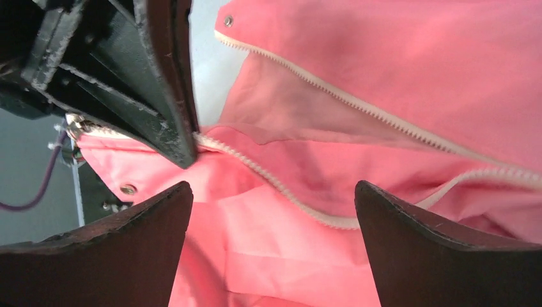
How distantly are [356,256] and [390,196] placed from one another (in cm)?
9.1

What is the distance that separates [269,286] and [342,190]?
3.95 inches

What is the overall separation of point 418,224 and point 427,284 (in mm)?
17

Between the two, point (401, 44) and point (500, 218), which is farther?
point (401, 44)

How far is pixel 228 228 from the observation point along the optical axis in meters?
0.239

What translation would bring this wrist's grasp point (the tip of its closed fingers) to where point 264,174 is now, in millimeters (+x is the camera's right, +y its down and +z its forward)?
(-5, -5, 24)

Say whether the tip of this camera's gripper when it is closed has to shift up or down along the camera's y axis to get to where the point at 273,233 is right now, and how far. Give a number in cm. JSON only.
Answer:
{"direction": "down", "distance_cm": 4.5}

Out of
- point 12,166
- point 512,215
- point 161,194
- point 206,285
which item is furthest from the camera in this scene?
point 12,166

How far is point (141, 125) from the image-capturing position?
15.3 cm

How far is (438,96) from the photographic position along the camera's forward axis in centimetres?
19.7

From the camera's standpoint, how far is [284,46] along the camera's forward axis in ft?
0.832

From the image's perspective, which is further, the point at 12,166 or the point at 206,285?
the point at 12,166

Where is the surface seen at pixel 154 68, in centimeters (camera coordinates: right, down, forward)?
(-5.4, -3.9, 12.4)

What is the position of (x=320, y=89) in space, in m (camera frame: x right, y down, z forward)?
(0.042, -0.058, 0.246)

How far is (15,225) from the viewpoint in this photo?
39.9 cm

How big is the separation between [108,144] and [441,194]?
0.209 m

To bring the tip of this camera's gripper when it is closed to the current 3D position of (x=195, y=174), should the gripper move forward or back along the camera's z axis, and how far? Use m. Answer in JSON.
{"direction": "forward", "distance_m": 0.034}

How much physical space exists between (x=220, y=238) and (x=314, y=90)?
15.6cm

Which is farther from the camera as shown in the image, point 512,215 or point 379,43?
point 379,43

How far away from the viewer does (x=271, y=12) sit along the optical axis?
245mm

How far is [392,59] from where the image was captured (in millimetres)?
205

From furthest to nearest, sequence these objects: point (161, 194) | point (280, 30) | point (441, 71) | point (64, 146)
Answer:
point (64, 146) → point (280, 30) → point (441, 71) → point (161, 194)

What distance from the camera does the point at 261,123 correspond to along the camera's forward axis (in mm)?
261

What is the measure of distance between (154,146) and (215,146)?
0.116 ft

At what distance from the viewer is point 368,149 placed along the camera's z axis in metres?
0.181

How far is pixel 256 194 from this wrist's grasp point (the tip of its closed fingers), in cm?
7.2

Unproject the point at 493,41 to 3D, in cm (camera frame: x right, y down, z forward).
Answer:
(13.9, -7.1, 17.2)
